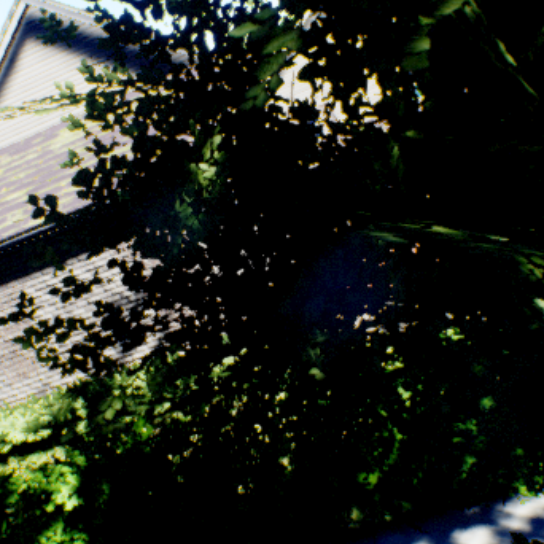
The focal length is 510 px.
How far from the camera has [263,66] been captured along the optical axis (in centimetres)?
138

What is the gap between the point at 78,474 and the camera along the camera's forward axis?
5769 mm

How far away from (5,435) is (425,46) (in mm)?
10025

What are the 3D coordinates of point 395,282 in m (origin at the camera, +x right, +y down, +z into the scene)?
(0.39, 0.03, 1.63)

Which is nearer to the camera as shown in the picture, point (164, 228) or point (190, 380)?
point (164, 228)

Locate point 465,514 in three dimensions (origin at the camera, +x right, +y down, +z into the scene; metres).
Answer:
(1.98, 2.49, 5.46)

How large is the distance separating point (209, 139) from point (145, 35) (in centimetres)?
49

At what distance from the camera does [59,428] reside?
2.08 metres

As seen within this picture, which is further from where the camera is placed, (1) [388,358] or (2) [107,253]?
(2) [107,253]

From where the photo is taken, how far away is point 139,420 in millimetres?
6507

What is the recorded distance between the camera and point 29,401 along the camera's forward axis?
9.58 metres

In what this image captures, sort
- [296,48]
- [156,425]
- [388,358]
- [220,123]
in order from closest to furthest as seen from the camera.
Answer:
[296,48], [220,123], [388,358], [156,425]

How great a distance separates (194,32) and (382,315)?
59.1 inches

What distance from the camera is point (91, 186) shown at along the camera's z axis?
200 cm

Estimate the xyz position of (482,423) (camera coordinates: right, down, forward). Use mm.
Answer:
(888, 638, 2227)

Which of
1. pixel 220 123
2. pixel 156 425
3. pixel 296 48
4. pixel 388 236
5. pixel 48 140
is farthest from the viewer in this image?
pixel 48 140

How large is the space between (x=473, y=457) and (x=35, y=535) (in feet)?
15.7

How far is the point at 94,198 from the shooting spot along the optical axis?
6.61 ft

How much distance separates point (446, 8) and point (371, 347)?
0.91 m

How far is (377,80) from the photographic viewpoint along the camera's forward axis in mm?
1439

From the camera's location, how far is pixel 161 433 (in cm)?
616

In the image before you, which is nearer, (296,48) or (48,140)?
(296,48)

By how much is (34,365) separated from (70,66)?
1084cm
